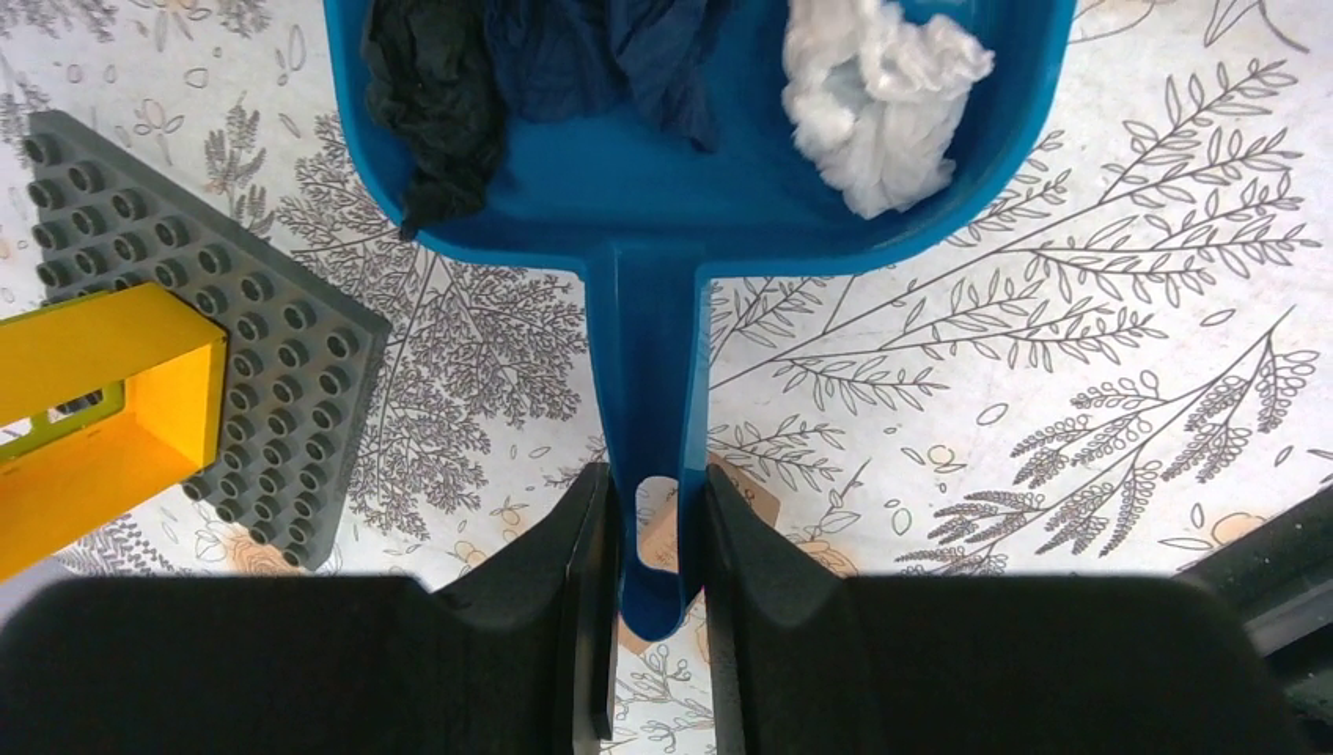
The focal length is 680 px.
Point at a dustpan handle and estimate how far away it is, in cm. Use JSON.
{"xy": [645, 283], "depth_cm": 11.7}
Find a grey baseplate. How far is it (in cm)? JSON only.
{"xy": [126, 232], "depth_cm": 21.5}
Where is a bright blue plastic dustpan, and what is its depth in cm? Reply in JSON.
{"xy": [618, 208], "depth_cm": 12.8}
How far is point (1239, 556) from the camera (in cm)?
15.8
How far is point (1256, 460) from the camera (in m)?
0.147
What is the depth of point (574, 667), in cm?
9.0
